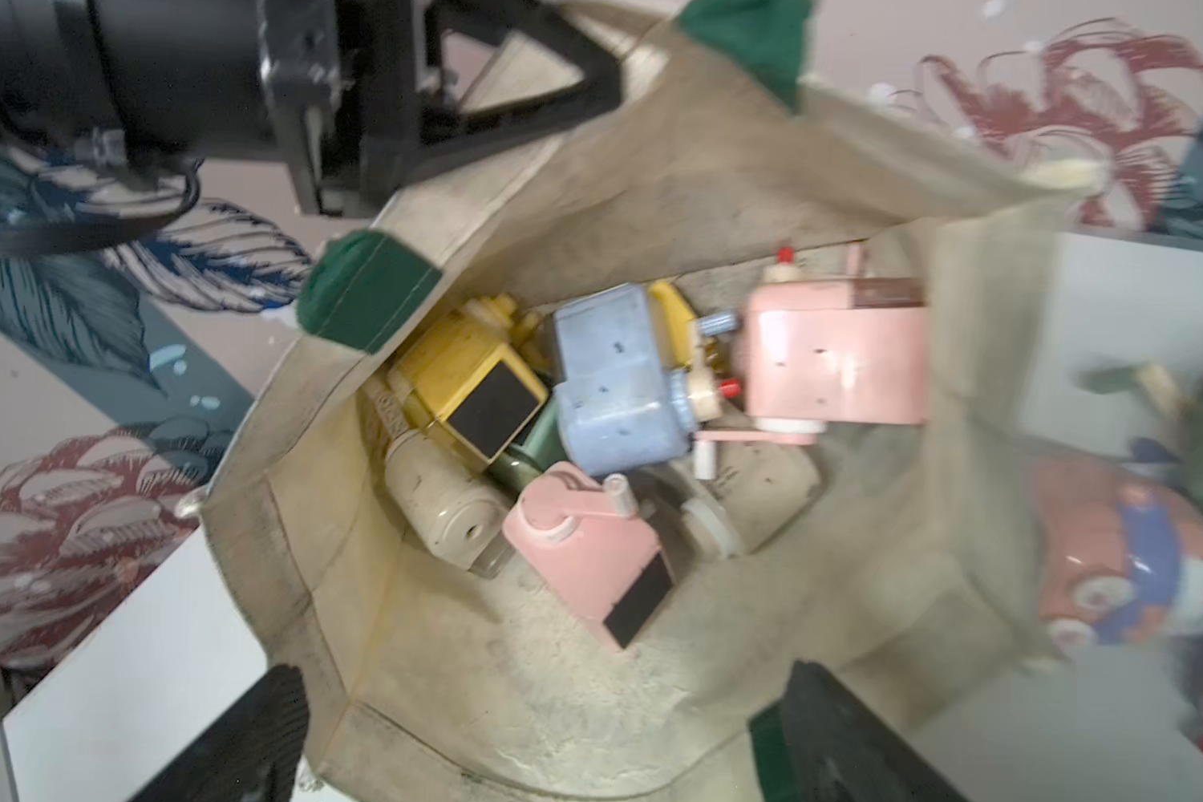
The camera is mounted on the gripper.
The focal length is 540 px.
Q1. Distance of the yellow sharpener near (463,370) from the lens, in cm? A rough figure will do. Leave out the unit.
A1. 28

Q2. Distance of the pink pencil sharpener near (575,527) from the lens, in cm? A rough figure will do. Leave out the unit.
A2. 28

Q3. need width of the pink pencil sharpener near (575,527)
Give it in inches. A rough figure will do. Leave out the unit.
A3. 2

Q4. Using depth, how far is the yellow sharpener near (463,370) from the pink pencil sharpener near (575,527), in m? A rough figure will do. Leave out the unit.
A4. 0.09

